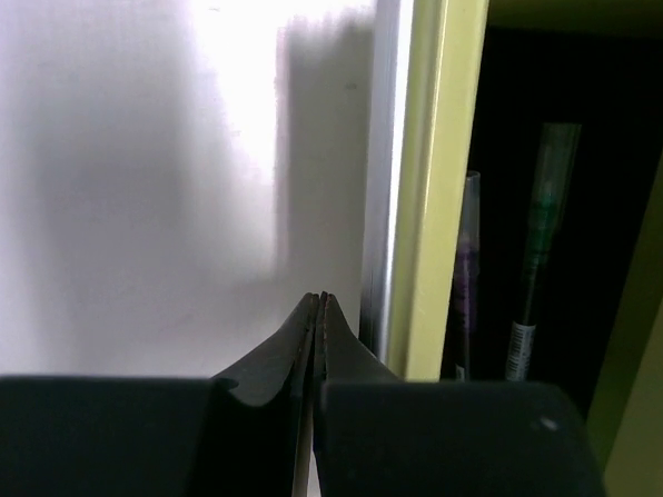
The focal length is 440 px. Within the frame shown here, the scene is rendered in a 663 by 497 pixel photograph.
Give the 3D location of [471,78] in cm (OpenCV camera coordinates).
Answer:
(2.8, -3.5, 8.8)

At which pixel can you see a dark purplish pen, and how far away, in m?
(467, 271), 0.148 m

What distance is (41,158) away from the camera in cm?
14.5

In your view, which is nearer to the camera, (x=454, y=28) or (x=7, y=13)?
(x=454, y=28)

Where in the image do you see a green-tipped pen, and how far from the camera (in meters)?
(544,227), 0.159 meters

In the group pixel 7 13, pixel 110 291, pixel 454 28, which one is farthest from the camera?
pixel 110 291

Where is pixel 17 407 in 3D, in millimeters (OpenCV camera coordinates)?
(-24, 12, 33)

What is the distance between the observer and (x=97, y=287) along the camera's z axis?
163 mm

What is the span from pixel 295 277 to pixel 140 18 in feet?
0.35

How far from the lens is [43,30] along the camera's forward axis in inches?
5.26

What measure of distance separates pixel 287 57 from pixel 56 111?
0.256ft

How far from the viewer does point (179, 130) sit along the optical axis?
0.500ft

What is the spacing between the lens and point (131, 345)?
174mm

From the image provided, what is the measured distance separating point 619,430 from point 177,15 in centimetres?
19.4

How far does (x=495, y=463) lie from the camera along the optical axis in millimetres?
30

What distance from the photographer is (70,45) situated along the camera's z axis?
13.7 cm

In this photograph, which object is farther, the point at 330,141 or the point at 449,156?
the point at 330,141

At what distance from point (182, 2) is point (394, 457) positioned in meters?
0.15

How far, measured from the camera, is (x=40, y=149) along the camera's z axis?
0.14 meters
